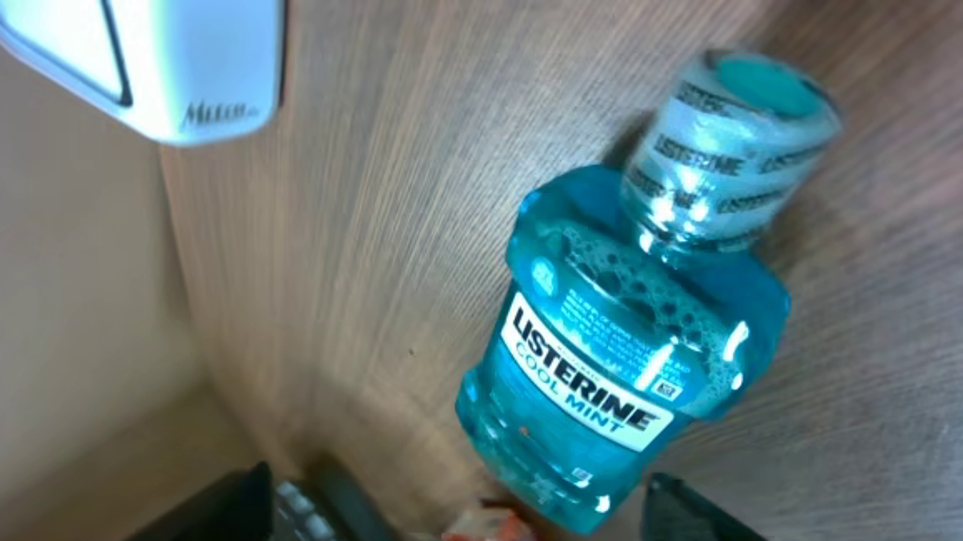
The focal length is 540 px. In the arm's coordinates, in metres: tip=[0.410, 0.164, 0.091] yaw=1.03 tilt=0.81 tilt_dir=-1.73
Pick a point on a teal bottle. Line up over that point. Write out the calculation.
Teal bottle: pixel (645, 310)
Going straight down, the gripper lands at: (632, 326)
Gap right in the image: about 0.001 m
Gap up in the image: about 0.004 m
Image right, in the arm's axes = (cos(yaw), sin(yaw)) = (cos(1.03), sin(1.03)) = (0.515, 0.857)
Image up, in the arm's axes = (-sin(yaw), cos(yaw)) = (-0.857, 0.515)
Move = gap right * image right + gap up * image up = 0.001 * (0.515, 0.857) + 0.004 * (-0.857, 0.515) = (-0.003, 0.003) m
New position = tip + move = (0.410, 0.164) + (-0.003, 0.003) = (0.407, 0.167) m
Length of the move = sqrt((-0.003)^2 + 0.003^2) = 0.004 m
Already lined up (within 0.02 m)? 0.004 < 0.02, so yes
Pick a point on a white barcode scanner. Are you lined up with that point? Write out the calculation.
White barcode scanner: pixel (167, 60)
Going straight down, the gripper lands at: (632, 326)
Gap right in the image: about -0.207 m
Gap up in the image: about 0.022 m
Image right, in the arm's axes = (cos(yaw), sin(yaw)) = (cos(1.03), sin(1.03)) = (0.515, 0.857)
Image up, in the arm's axes = (-sin(yaw), cos(yaw)) = (-0.857, 0.515)
Move = gap right * image right + gap up * image up = -0.207 * (0.515, 0.857) + 0.022 * (-0.857, 0.515) = (-0.125, -0.166) m
New position = tip + move = (0.410, 0.164) + (-0.125, -0.166) = (0.285, -0.002) m
Length of the move = sqrt((-0.125)^2 + (-0.166)^2) = 0.208 m
Lined up (within 0.02 m)? 0.208 >= 0.02, so no
